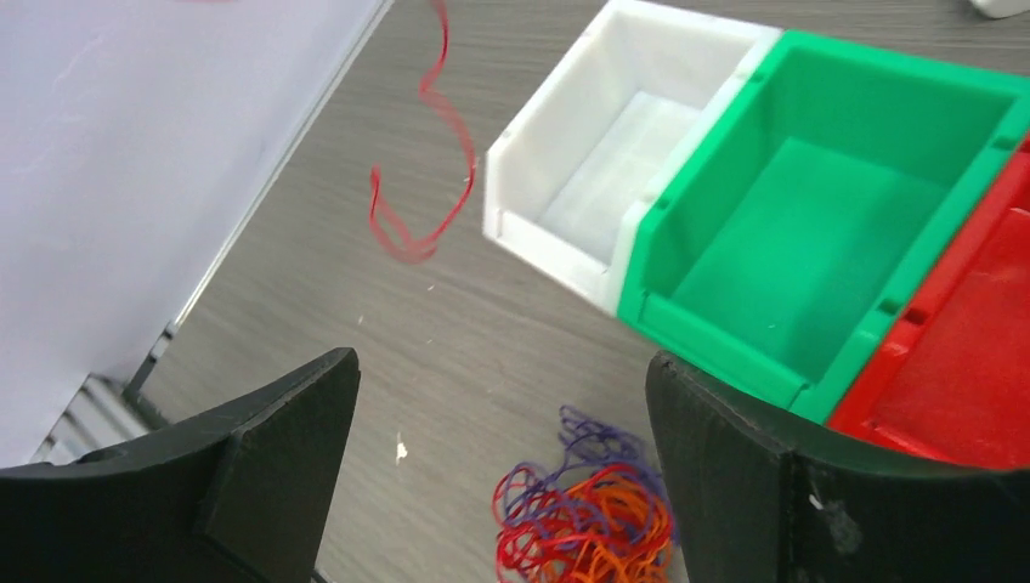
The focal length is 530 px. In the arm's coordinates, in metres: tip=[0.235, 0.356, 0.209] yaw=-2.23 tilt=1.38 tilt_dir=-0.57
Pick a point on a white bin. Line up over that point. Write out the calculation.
White bin: at (588, 154)
Spot straight below the gripper: (637, 467)
Gap right in the picture ≈ -0.009 m
Gap up in the picture ≈ 0.234 m
Picture right, in the arm's axes = (cos(yaw), sin(yaw)) = (cos(-2.23), sin(-2.23)) = (-0.612, -0.790)
Picture up, in the arm's axes = (-sin(yaw), cos(yaw)) = (0.790, -0.612)
Move = gap right × picture right + gap up × picture up = -0.009 × (-0.612, -0.790) + 0.234 × (0.790, -0.612) = (0.190, -0.136) m
New position = tip + move = (0.235, 0.356) + (0.190, -0.136) = (0.425, 0.220) m
Length of the move = √(0.190² + (-0.136)²) = 0.234 m
Lined up before moving (within 0.02 m)? 0.234 ≥ 0.02, so no
